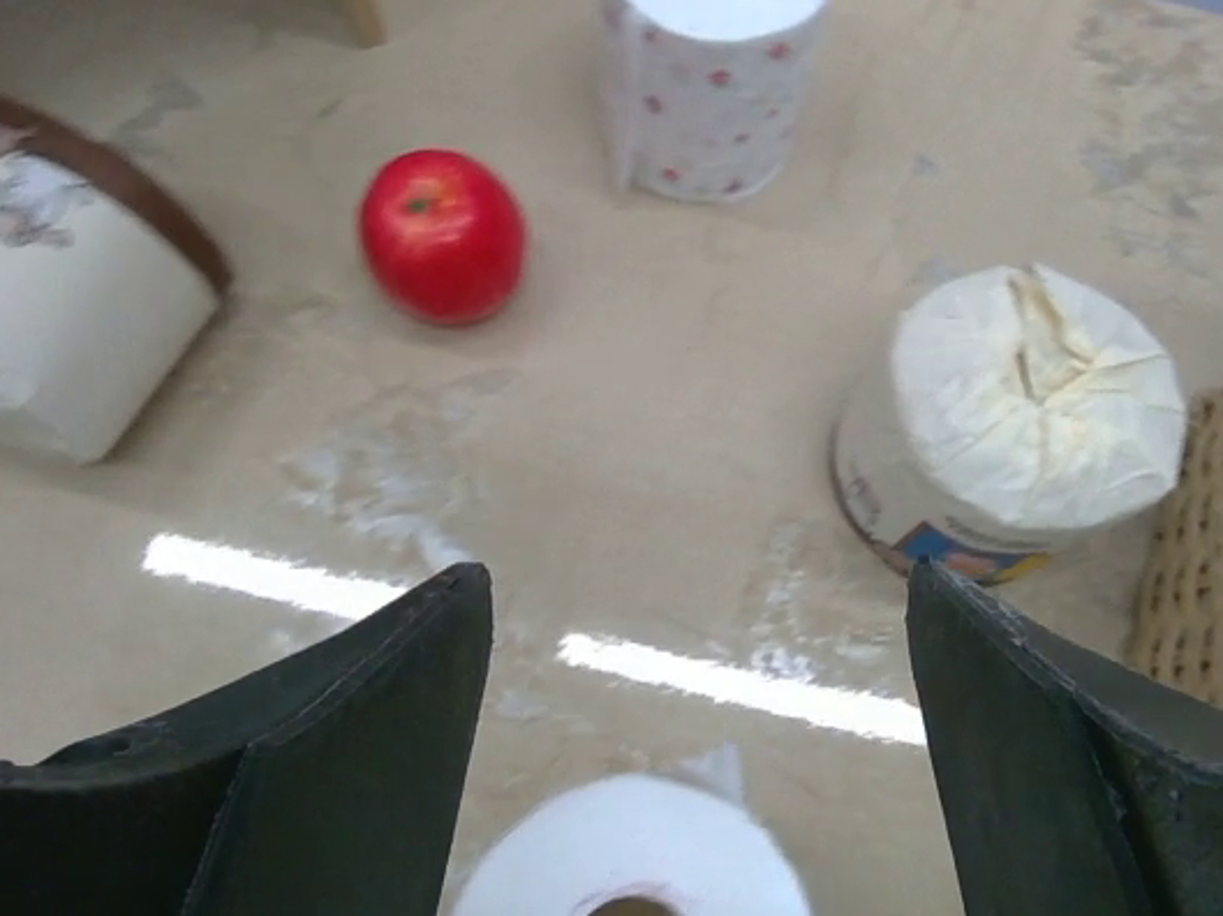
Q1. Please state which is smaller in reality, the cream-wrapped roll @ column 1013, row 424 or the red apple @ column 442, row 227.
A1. The red apple

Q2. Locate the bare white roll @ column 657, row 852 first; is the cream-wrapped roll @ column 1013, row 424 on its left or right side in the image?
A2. Right

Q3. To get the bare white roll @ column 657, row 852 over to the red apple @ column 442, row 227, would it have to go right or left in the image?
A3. Left

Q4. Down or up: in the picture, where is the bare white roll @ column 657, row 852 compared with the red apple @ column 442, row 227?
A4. Down

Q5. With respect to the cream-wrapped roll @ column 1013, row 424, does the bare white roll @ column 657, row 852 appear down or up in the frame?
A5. Down

